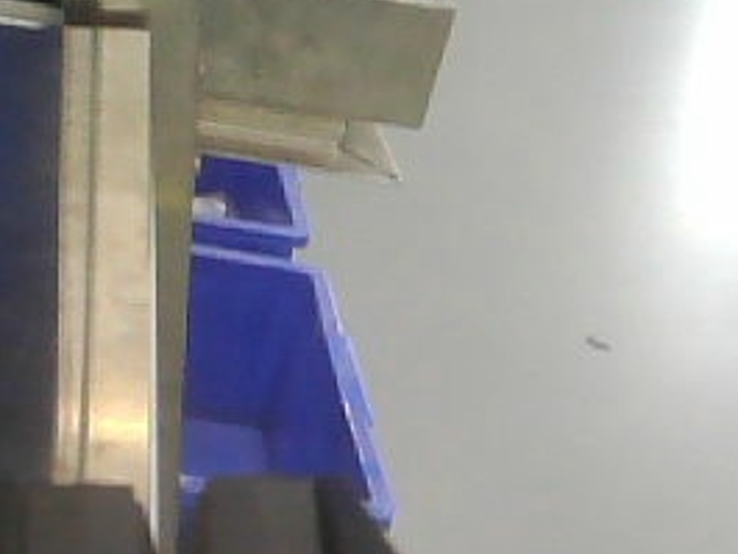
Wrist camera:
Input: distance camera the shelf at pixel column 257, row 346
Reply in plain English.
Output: Looking through the camera, the shelf at pixel column 257, row 346 is about 129 cm away.
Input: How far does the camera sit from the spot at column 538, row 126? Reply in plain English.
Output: The depth at the spot at column 538, row 126 is 269 cm.
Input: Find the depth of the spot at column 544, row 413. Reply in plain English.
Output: The spot at column 544, row 413 has a depth from the camera of 187 cm.
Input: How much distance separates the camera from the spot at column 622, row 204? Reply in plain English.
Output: The camera is separated from the spot at column 622, row 204 by 244 cm.
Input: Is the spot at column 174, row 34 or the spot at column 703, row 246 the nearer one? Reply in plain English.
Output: Comparing the spot at column 174, row 34 with the spot at column 703, row 246, the nearer to the camera is the spot at column 174, row 34.
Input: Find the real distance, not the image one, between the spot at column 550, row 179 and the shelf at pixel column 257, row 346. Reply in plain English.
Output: The actual distance between the spot at column 550, row 179 and the shelf at pixel column 257, row 346 is close to 129 cm.
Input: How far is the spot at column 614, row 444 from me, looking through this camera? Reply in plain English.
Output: The range from the camera to the spot at column 614, row 444 is 183 cm.
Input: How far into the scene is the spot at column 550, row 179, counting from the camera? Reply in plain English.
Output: From where the picture was taken, the spot at column 550, row 179 is about 249 cm away.
